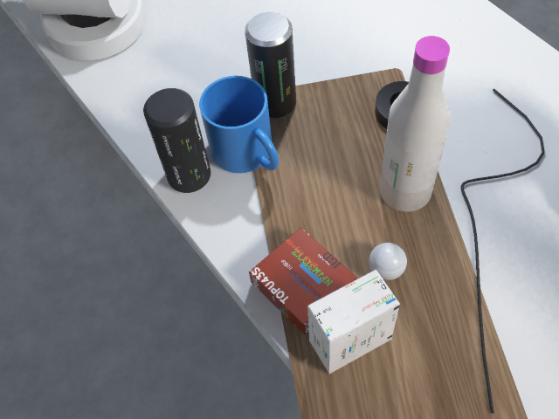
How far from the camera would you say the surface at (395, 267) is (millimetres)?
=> 714 mm
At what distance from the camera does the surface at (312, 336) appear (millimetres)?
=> 685 mm
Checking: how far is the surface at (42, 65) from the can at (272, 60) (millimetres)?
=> 1479 mm
